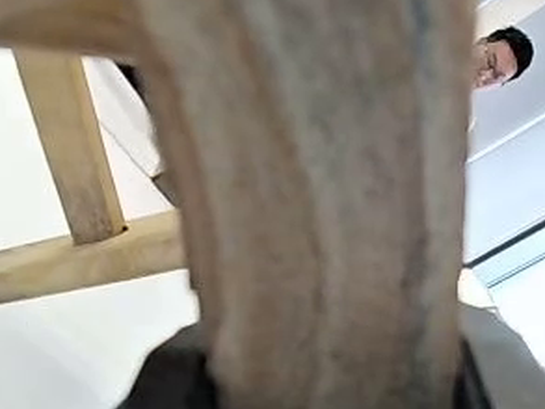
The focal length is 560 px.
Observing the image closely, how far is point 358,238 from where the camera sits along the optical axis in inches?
2.37

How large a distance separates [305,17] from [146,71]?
17mm

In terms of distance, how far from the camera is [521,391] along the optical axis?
0.059 meters

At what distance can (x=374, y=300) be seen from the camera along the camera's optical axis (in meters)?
0.061

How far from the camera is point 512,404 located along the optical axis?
57 mm

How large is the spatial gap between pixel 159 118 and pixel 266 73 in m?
0.013

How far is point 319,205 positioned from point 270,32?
0.017 meters

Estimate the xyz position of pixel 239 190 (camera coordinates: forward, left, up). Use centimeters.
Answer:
(6.1, 0.3, 0.1)

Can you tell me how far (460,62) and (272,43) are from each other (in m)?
0.019

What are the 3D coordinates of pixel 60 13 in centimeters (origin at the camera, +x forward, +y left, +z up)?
(6.7, 2.3, 2.0)

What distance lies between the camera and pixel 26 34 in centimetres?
6.8

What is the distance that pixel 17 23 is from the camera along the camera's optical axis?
0.222 feet

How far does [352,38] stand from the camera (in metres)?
0.059

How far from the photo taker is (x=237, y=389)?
0.215 ft

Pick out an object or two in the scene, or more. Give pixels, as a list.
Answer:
- crossbar (38, 266)
